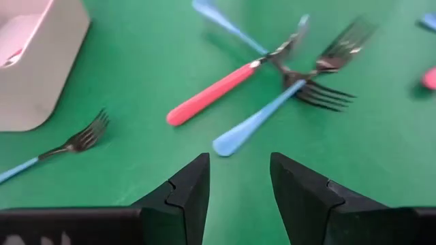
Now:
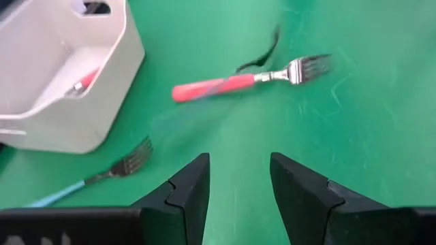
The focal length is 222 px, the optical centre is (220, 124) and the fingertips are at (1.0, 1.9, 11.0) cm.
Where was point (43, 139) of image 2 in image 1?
out of view
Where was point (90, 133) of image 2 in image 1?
[34, 107]
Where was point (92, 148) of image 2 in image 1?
[38, 124]
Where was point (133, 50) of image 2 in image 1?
[74, 15]
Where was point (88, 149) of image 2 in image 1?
[32, 126]
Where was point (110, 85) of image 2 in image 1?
[48, 54]
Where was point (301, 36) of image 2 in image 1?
out of view
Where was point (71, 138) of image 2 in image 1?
[8, 114]
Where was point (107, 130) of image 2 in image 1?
[54, 104]
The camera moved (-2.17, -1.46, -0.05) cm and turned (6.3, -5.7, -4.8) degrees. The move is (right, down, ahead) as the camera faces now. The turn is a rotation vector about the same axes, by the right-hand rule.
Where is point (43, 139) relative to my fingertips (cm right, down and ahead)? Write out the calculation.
Same point in image 1: out of view, so can't triangulate
Estimated depth ≈ 21.4 cm
Right of the camera ≈ -17.3 cm
Down from the camera ≈ 1.4 cm
Offset = (right, down, depth) − fingertips = (-17.3, 1.4, 21.4) − (1.0, 1.9, 11.0) = (-18.3, -0.5, 10.4) cm
Between the fingers? no
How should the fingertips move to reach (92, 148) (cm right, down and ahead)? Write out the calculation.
Same point in image 1: (38, 124)
Lens distortion: small, but there's too little parallax to triangulate reliably
Estimated depth ≈ 23.5 cm
Right of the camera = (x − centre x) × depth ÷ focal length = (92 − 220) × 23.5 ÷ 222 = -13.5 cm
Down from the camera = (y − centre y) × depth ÷ focal length = (148 − 124) × 23.5 ÷ 222 = 2.5 cm
Offset = (right, down, depth) − fingertips = (-13.5, 2.5, 23.5) − (1.0, 1.9, 11.0) = (-14.5, 0.6, 12.5) cm
Between the fingers? no
